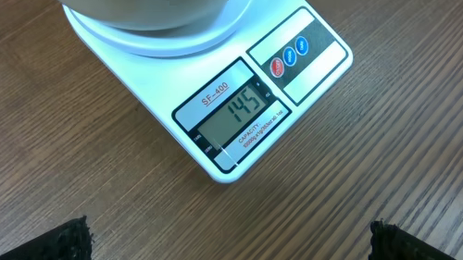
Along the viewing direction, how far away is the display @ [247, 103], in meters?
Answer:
Estimated at 0.213 m.
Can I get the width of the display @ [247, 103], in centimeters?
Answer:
Somewhere near 2.0 cm.
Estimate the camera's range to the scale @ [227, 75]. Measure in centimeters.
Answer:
That's 21.4 cm.
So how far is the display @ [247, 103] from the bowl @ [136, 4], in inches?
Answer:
approx 3.8 in
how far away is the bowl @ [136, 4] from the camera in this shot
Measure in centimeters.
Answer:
Looks like 14.5 cm.
